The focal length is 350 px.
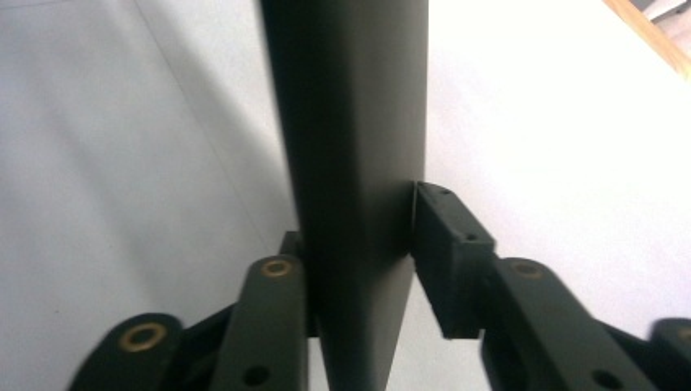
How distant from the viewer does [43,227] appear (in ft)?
0.474

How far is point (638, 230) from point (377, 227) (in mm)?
235

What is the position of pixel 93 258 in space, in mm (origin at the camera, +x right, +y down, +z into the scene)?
(-103, 25, 144)

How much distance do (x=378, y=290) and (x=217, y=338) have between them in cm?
3.6

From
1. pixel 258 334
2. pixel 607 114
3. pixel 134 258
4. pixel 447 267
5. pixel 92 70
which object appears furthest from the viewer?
pixel 607 114

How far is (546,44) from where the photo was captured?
0.946 ft

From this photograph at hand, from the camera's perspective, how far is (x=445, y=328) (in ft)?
0.270

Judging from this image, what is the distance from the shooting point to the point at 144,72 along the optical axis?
18.6cm

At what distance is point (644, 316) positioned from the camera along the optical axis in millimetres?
197

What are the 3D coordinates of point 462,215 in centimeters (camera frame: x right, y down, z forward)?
(2.9, 0.5, 8.7)

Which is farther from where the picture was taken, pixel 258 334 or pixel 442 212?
pixel 442 212

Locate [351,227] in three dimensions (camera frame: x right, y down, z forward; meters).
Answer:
(0.001, 0.006, 0.067)

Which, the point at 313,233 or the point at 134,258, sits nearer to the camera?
the point at 313,233

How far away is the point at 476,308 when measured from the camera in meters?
0.079

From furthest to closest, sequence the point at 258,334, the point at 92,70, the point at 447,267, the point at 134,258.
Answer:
the point at 92,70 → the point at 134,258 → the point at 447,267 → the point at 258,334

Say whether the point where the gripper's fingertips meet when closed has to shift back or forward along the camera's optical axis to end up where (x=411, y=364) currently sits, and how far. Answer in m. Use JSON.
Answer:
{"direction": "forward", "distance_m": 0.044}

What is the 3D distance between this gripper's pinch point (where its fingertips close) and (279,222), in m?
0.070

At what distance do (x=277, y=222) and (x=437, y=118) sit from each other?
12.2cm

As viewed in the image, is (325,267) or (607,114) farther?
(607,114)

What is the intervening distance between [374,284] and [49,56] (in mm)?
204

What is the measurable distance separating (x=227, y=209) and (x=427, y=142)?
0.121m

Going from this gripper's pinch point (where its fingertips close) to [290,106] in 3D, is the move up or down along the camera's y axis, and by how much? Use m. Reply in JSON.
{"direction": "up", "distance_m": 0.023}

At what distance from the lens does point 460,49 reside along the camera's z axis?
258 millimetres

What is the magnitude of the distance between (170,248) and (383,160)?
119 mm

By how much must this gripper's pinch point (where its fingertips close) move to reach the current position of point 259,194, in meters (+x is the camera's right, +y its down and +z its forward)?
(-0.050, -0.009, 0.061)

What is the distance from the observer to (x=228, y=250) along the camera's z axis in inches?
6.25

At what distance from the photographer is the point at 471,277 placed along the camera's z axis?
77mm
